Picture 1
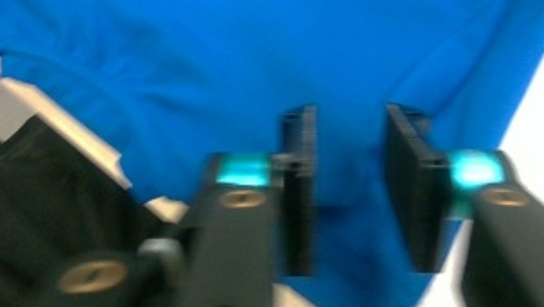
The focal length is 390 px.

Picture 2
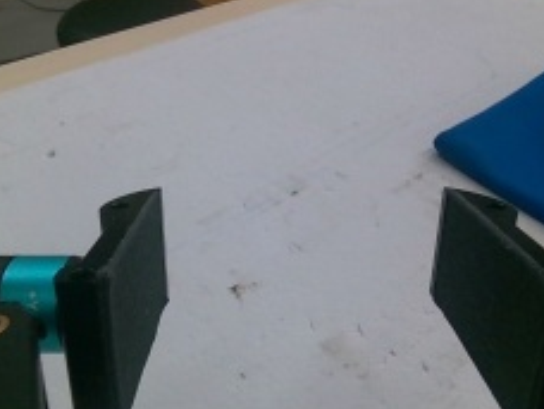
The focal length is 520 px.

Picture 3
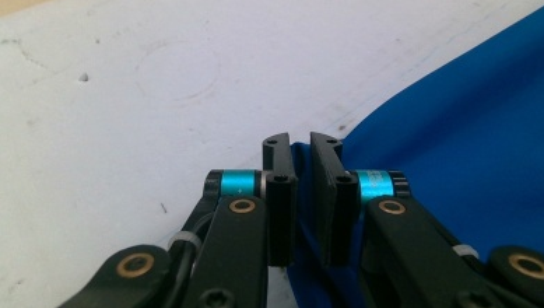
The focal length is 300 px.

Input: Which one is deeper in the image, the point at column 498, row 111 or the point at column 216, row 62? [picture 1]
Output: The point at column 216, row 62
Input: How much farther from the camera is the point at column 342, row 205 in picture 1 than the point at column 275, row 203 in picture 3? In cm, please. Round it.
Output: 7 centimeters
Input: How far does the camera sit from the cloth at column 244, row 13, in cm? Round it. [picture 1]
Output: ~19 centimeters
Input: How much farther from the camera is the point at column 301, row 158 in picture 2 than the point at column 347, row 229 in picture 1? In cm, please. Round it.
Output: 17 centimeters
